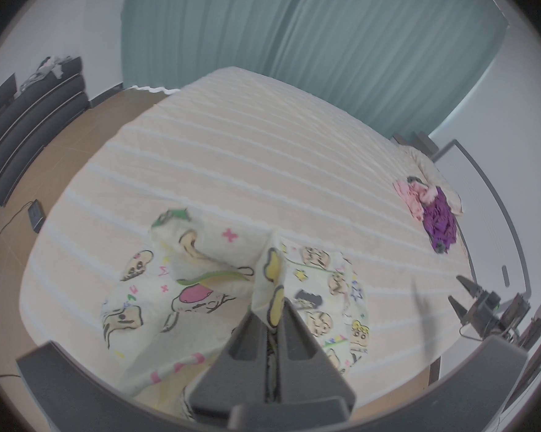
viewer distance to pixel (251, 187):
31.8 centimetres
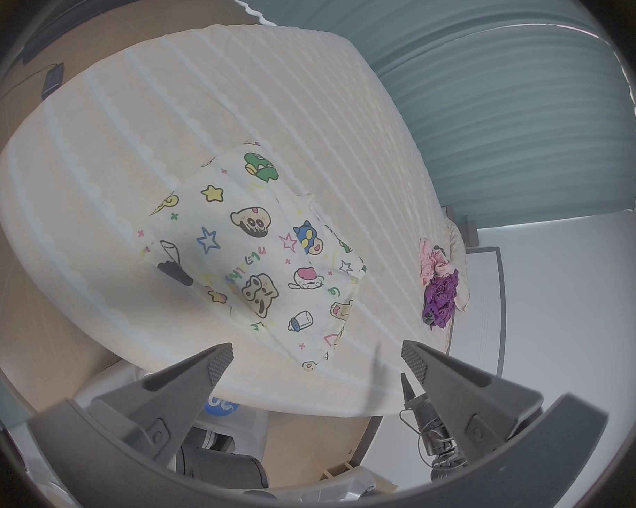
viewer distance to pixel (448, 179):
135.9 centimetres
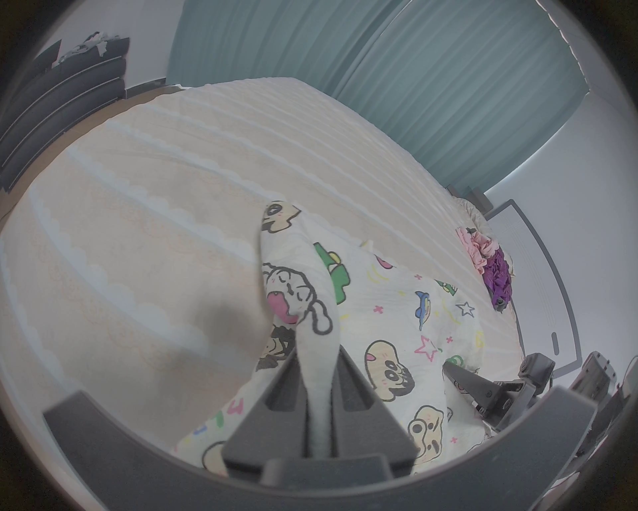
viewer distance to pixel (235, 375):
9.0 centimetres
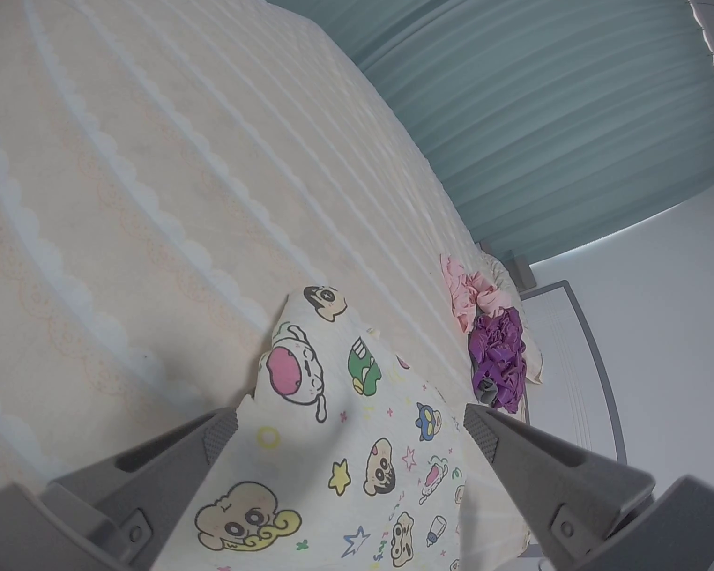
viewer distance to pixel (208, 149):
18.2 centimetres
